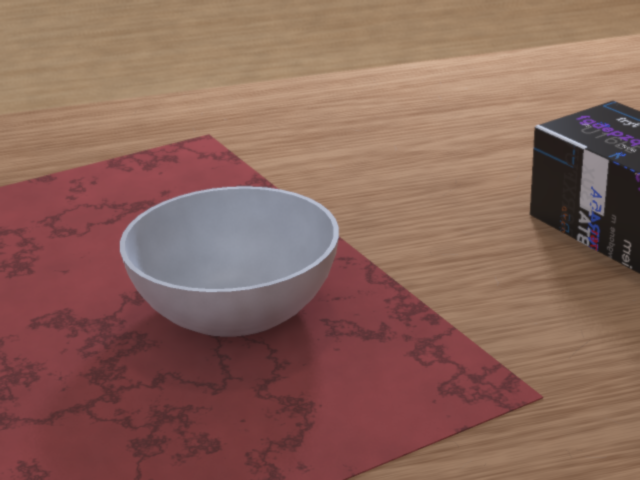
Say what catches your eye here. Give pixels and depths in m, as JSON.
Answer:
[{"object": "bowl", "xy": [230, 256], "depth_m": 0.742}]

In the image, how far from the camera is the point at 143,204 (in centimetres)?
84.1

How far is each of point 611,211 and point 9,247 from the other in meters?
0.40

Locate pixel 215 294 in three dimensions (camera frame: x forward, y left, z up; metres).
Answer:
(0.629, 0.057, -0.030)

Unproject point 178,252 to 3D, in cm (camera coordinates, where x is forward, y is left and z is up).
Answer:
(73.1, 9.0, -0.8)

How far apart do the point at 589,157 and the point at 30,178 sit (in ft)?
1.39

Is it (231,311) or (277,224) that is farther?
(277,224)

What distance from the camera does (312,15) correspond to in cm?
324.1

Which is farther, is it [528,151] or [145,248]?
[528,151]

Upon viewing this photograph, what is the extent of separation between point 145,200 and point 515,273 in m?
0.28

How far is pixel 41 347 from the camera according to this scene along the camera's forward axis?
0.68 meters

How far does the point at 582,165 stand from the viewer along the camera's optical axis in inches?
29.30

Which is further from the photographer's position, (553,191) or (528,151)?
(528,151)

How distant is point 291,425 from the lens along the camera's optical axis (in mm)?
607

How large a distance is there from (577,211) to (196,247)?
0.825 feet

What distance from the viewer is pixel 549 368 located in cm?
64.5

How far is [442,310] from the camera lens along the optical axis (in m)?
0.70

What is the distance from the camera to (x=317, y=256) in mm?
710
